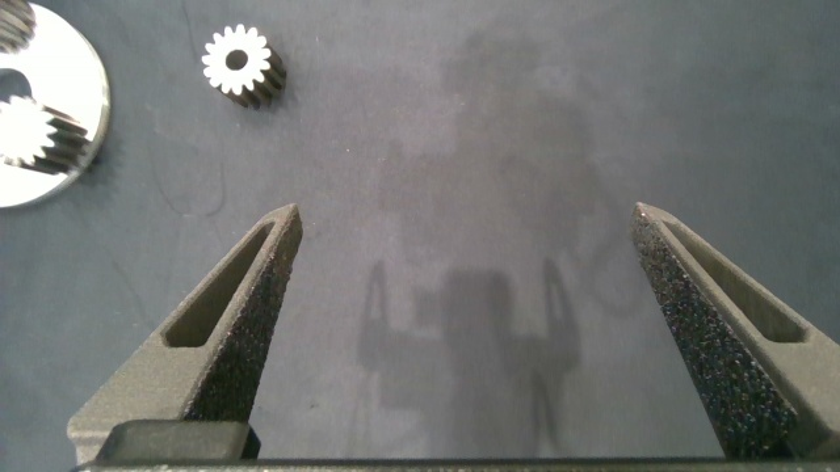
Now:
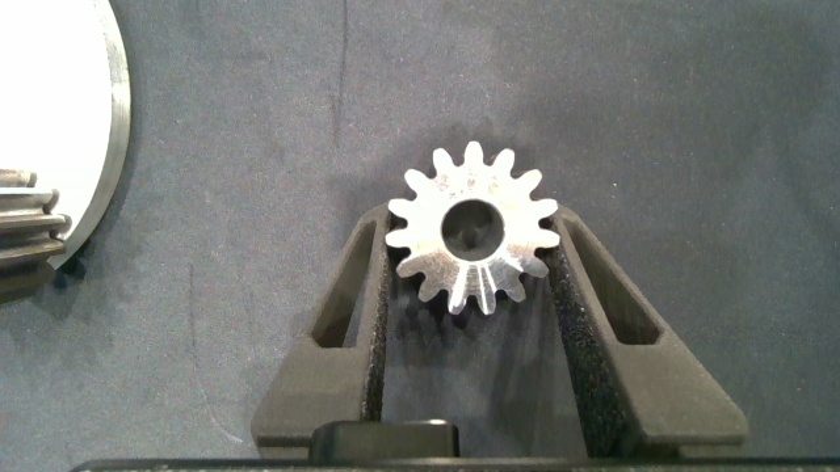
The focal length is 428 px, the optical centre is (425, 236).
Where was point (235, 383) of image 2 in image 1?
[180, 187]
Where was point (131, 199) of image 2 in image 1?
[116, 120]
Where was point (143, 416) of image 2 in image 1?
[140, 221]
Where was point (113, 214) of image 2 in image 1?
[109, 129]
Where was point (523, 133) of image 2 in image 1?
[272, 32]
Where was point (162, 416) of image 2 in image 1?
[149, 217]
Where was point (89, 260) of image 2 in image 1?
[102, 154]
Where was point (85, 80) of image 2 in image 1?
[86, 71]
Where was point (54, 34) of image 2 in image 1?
[71, 57]
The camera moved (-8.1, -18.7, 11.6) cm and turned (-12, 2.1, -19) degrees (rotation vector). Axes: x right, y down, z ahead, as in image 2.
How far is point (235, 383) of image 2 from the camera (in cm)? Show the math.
Match in image 1: (180, 187)
Lens distortion: small
Without the rotation = (180, 187) rotated by (12, -2.1, 19) degrees = (189, 3)
Disparity in y = 3 - 383 = -380 px
Pixels from centre = 3 - 236 = -233 px
Depth = (focal length * move down - pixels from centre * move ahead) / disparity = (428 * (-18.7) - (-233) * 11.6) / (-380) = (-8003.6 - (-2702.8)) / (-380) = -5300.8 / (-380) = 13.9 cm
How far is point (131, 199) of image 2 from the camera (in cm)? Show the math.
Match in image 1: (116, 120)
Lens distortion: small
Without the rotation = (116, 120) rotated by (12, -2.1, 19) degrees = (133, -103)
Disparity in y = -103 - 199 = -302 px
Pixels from centre = -103 - 236 = -339 px
Depth = (focal length * move down - pixels from centre * move ahead) / disparity = (428 * (-18.7) - (-339) * 11.6) / (-302) = (-8003.6 - (-3932.4)) / (-302) = -4071.2 / (-302) = 13.5 cm
